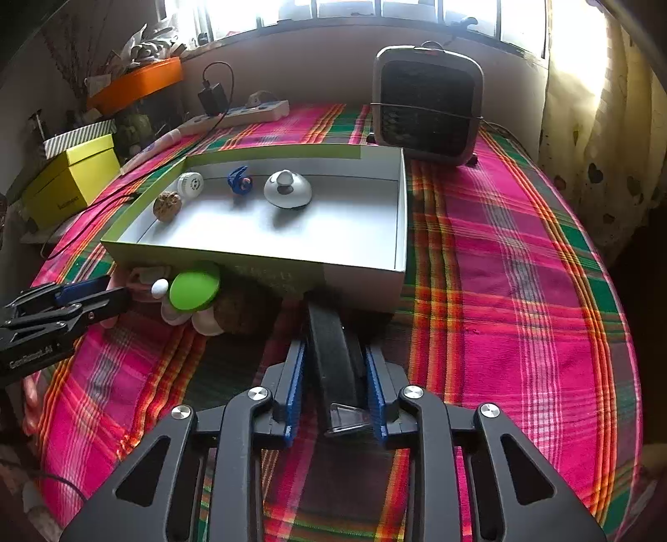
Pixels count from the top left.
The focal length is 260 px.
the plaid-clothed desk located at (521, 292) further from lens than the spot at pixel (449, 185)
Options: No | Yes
No

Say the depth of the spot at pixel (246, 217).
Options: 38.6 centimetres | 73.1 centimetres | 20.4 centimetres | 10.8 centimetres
20.4 centimetres

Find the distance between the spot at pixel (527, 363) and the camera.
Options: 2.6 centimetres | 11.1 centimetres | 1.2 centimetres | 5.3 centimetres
11.1 centimetres

